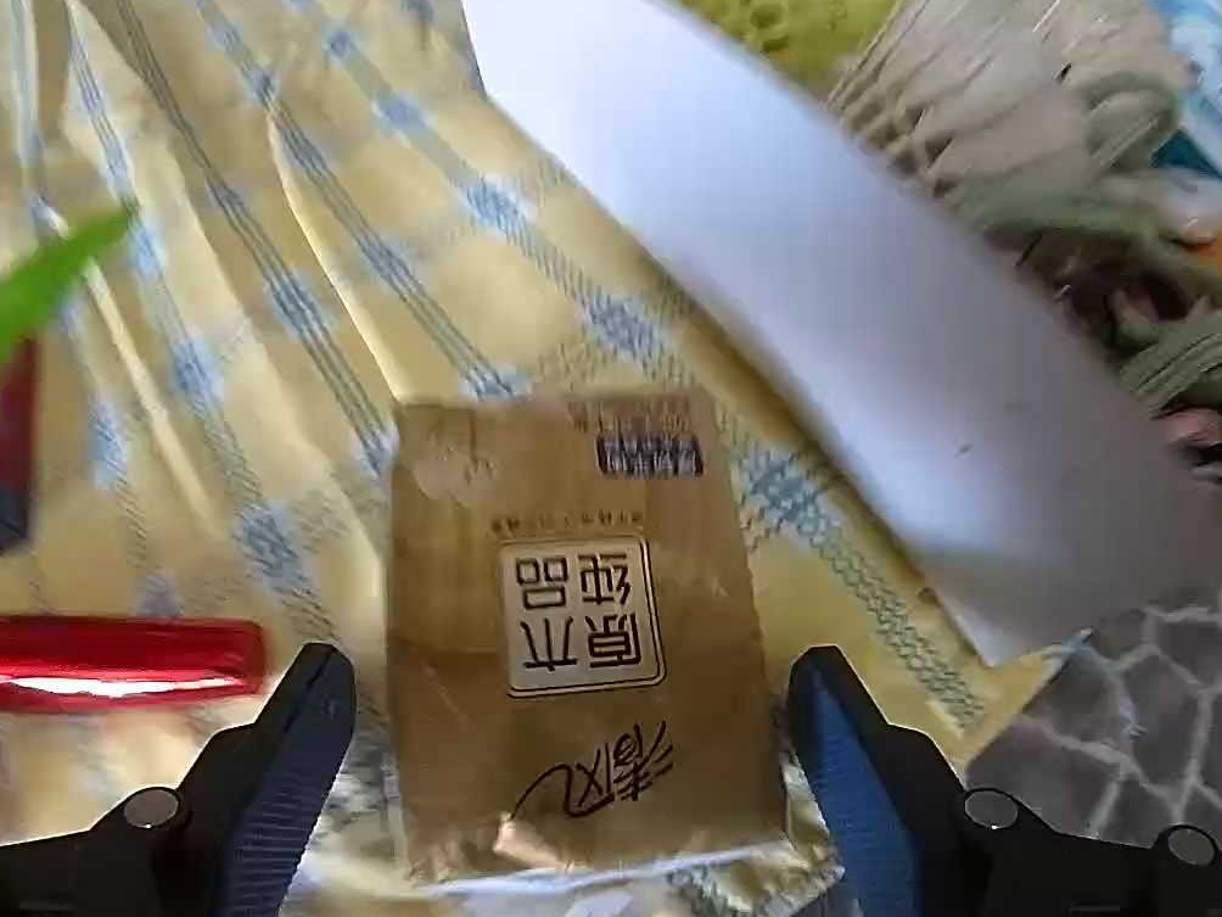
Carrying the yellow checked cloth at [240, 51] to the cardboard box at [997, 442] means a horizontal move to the right in the frame.
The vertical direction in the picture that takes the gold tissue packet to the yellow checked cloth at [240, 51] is up.
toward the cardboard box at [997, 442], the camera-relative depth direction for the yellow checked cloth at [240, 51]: closer
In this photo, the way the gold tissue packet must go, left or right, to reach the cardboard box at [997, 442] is right.
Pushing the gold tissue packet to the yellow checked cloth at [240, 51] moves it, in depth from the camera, farther
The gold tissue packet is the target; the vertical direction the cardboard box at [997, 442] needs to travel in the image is down.
